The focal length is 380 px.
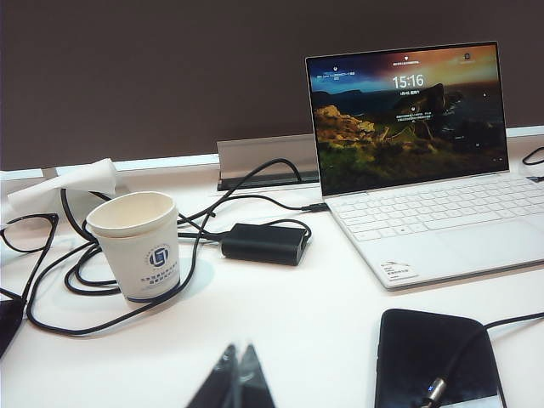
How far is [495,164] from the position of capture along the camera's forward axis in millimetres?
590

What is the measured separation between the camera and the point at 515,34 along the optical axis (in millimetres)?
667

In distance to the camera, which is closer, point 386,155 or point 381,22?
point 386,155

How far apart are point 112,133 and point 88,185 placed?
0.616 ft

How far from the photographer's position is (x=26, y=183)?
70.3cm

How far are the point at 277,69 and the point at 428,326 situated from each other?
19.60 inches

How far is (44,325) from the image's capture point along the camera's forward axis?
1.159ft

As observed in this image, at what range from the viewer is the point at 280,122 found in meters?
0.703

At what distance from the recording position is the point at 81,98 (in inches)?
25.95

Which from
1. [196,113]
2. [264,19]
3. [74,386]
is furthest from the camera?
[196,113]

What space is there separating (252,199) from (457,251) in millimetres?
290

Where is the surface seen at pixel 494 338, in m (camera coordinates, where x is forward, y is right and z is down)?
(0.310, 0.172, 0.107)

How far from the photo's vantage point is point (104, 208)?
358 millimetres

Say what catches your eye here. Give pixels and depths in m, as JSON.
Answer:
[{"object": "matte black box", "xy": [264, 243], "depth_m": 0.425}, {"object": "charger plug", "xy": [435, 390], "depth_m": 0.251}, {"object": "phone", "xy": [425, 358], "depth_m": 0.283}, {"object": "paper cup", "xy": [140, 246], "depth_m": 0.331}]

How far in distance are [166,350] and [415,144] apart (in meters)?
0.438

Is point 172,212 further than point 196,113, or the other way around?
point 196,113

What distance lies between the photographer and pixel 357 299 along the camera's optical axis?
1.190 feet

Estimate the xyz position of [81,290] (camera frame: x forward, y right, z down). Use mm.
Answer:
(397, -203, 87)
